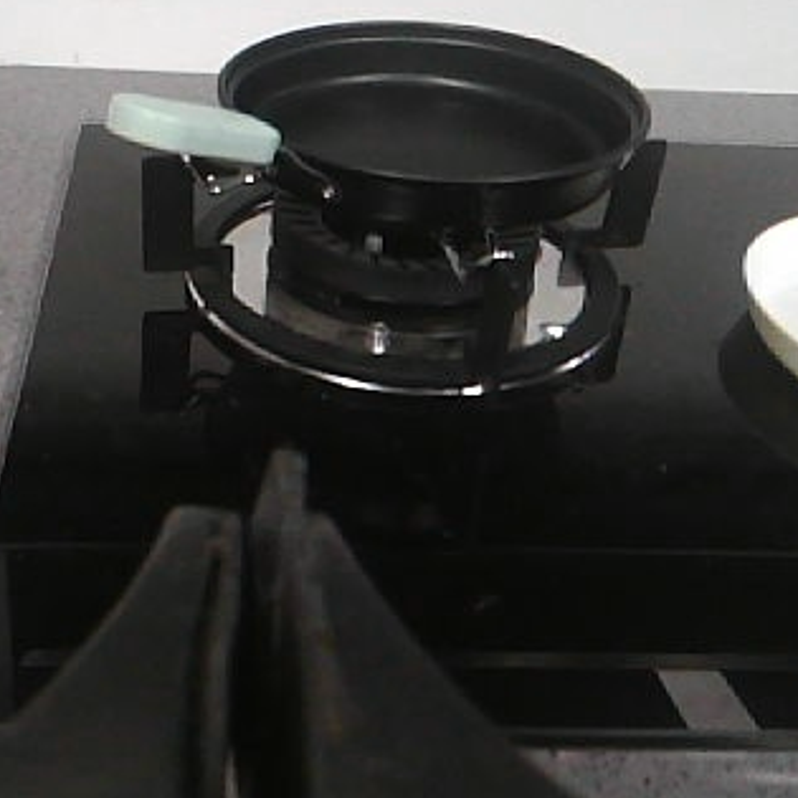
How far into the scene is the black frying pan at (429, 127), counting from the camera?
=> About 0.530 m.
